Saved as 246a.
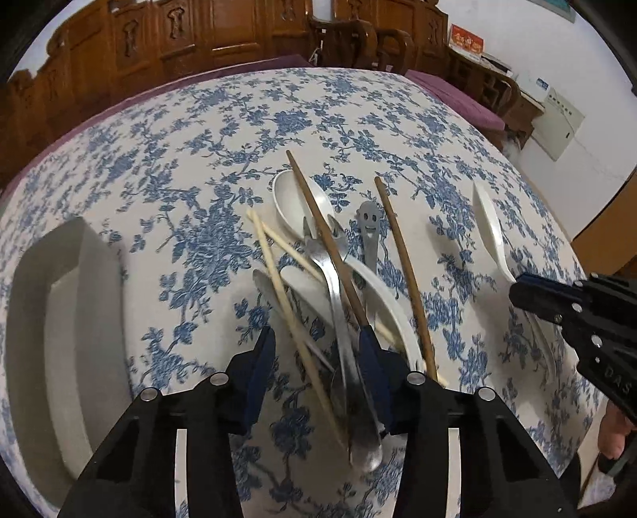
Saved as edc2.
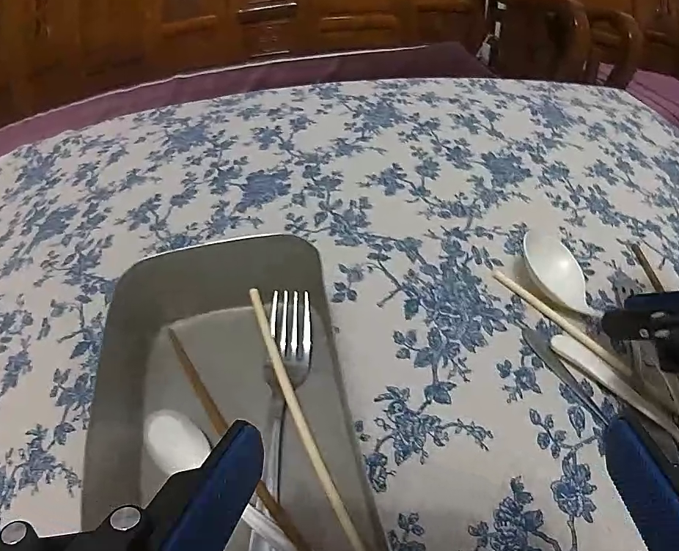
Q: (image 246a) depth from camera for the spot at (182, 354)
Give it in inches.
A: Maybe 5.2 in.
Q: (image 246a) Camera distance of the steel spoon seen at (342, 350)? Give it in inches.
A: 5.3 in.
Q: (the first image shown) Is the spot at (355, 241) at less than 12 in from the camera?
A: yep
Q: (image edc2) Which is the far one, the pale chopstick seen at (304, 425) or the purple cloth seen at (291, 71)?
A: Farther: the purple cloth
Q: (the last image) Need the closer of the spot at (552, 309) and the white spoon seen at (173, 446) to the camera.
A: The white spoon seen at (173, 446) is closest.
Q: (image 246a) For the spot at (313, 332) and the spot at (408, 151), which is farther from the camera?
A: The spot at (408, 151) is deeper.
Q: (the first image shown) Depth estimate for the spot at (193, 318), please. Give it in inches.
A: The spot at (193, 318) sits about 5.7 in away.
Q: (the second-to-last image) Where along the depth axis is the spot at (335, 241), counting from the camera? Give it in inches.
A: Approximately 6.0 in.
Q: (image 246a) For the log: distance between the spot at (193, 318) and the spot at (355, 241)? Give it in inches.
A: It's about 5.1 in.
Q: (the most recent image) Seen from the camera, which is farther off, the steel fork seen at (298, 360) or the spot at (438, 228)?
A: The spot at (438, 228) is further away.
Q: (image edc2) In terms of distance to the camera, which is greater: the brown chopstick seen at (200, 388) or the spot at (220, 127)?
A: I'd go with the spot at (220, 127).
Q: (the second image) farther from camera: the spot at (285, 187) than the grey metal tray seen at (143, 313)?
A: yep
